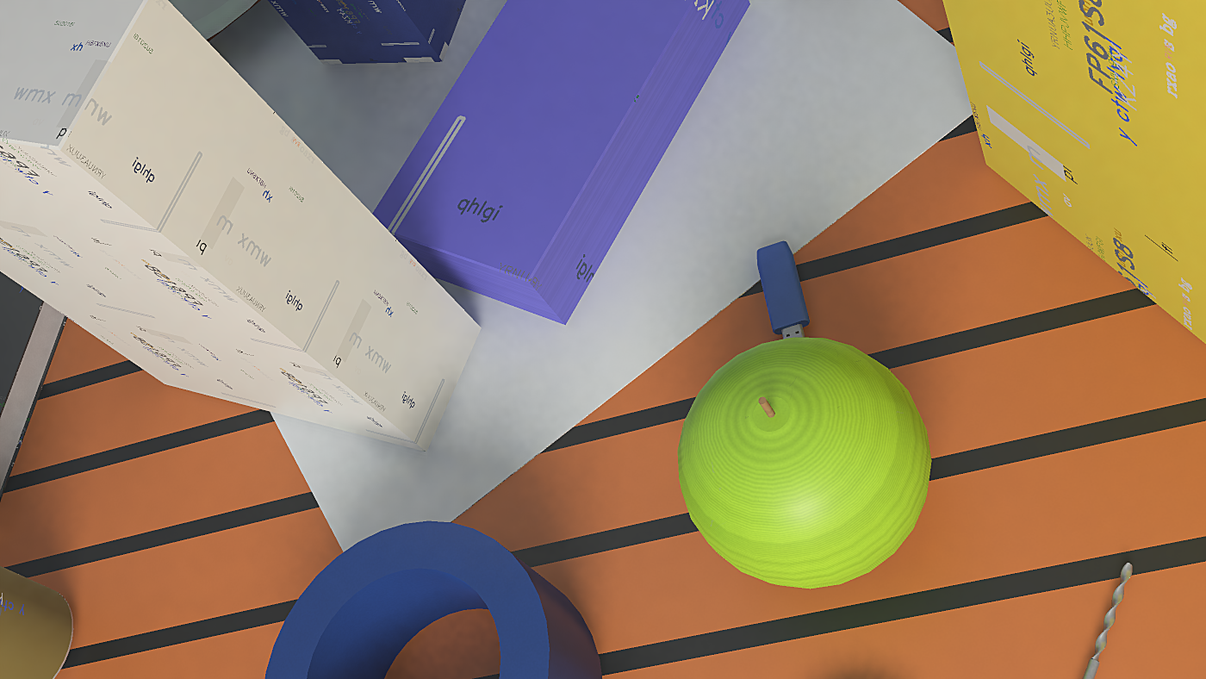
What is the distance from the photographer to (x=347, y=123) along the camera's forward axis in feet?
2.255

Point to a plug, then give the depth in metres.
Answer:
(782, 290), 0.541 metres

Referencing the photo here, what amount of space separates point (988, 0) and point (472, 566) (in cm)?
25.4

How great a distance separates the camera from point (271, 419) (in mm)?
618

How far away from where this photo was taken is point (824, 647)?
1.562ft

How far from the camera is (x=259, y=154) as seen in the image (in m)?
0.465

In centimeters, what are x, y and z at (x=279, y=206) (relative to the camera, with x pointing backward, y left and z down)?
(-47.7, 11.1, -4.6)

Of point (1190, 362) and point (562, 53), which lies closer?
point (1190, 362)

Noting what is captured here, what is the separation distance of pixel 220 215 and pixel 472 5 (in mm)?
276

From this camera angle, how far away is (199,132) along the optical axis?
1.446 ft

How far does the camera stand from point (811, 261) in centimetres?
55.0

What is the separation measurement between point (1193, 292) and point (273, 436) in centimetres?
37.8

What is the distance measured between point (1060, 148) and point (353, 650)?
12.09 inches

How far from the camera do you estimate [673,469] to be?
530mm

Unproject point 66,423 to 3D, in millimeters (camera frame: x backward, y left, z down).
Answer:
(-665, 256, 40)

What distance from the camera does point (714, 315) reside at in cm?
55.5

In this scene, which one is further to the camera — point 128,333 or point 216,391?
point 216,391

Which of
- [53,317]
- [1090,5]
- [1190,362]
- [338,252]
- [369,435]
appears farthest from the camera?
[53,317]
